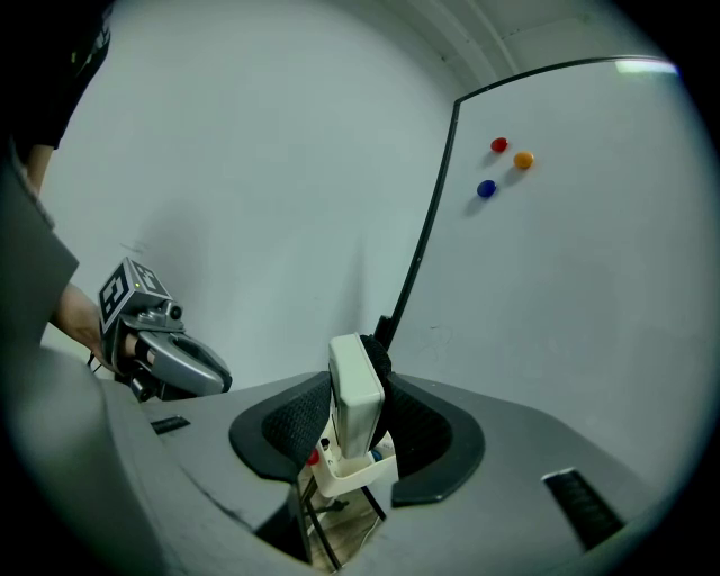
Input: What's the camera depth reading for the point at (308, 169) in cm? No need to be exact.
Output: 54
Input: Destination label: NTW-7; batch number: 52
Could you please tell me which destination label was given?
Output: The destination label given is NTW-7.
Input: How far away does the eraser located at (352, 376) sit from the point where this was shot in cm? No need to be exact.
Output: 10
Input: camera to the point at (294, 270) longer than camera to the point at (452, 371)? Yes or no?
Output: Yes.
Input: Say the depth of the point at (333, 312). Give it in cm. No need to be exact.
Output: 73
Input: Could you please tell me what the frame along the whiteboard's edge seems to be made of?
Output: Dark metal or plastic
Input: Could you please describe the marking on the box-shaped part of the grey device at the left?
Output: It has square black-and-white marker patterns on its faces.
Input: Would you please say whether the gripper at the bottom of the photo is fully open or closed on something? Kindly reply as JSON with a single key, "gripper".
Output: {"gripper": "closed on something"}
